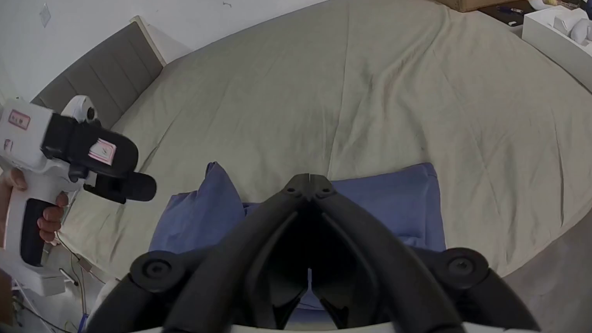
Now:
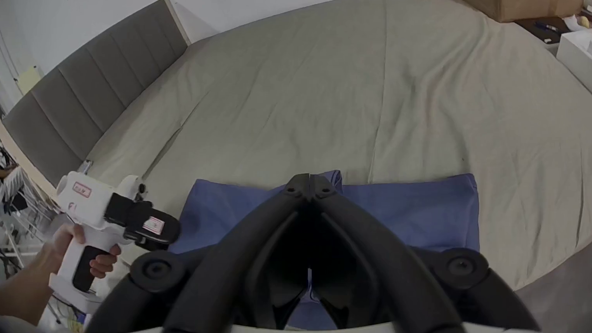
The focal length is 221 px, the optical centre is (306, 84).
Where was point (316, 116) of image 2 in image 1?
[279, 122]
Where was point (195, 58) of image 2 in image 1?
[170, 78]
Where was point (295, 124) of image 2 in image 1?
[259, 132]
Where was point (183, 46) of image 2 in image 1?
[159, 67]
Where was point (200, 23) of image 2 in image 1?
[173, 43]
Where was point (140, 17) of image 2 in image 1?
[115, 42]
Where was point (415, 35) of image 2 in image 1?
[375, 34]
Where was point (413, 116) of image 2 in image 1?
[371, 112]
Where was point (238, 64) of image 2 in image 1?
[209, 80]
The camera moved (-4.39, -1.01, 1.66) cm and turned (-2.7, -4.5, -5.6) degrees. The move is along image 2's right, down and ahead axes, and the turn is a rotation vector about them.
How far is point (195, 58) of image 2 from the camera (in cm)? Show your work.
In image 1: (170, 78)
Lens distortion: too large to triangulate
Depth by eye ≈ 97.2 cm
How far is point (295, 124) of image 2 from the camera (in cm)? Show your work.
In image 1: (259, 132)
Lens distortion: small
With the camera's turn undone = (259, 132) rotated by (2.7, 4.5, 5.6) degrees = (273, 117)
Shift in x = 273 - 295 = -22 px
Pixels from centre = 273 - 306 = -33 px
Depth = (focal length × move right - pixels from centre × move ahead) / shift = (221 × (-4.39) - (-33) × 1.66) / (-22) = (-970.19 - (-54.78)) / (-22) = -915.41 / (-22) = 41.6 cm
